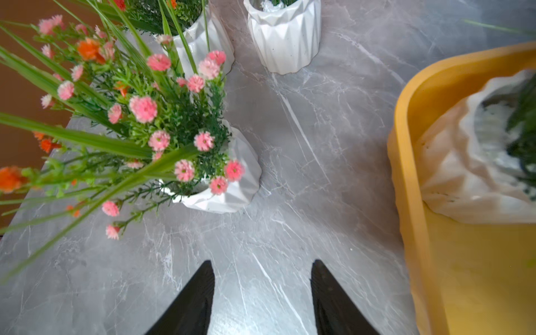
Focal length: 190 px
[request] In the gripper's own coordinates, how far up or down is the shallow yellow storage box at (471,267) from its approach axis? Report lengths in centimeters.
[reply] It's 6.0 cm down.
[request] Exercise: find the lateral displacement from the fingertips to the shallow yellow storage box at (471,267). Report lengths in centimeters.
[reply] That's 18.2 cm right.
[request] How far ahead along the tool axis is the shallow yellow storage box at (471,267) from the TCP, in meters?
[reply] Looks like 0.048 m.
